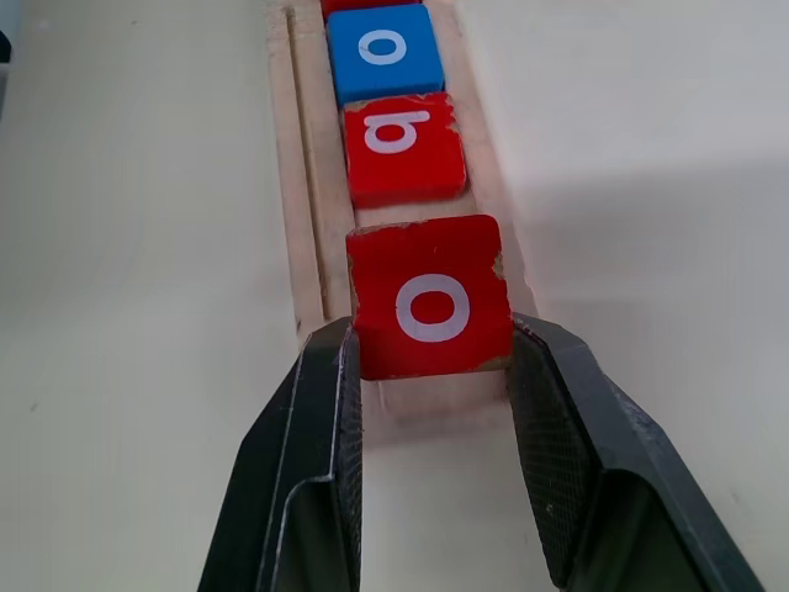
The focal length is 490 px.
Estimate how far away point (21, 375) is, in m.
0.125
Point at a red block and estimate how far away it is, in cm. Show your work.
Pixel: (432, 307)
Edges: (423, 222), (438, 374)
Span in pixels = √((438 - 423)² + (374 - 222)²) = 153 px
Real span ≈ 3.0 cm
Depth = focal length · real span / span in pixels = 490 · 3.0 / 153 = 9.6 cm
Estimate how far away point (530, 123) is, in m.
0.144
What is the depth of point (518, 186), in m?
0.137
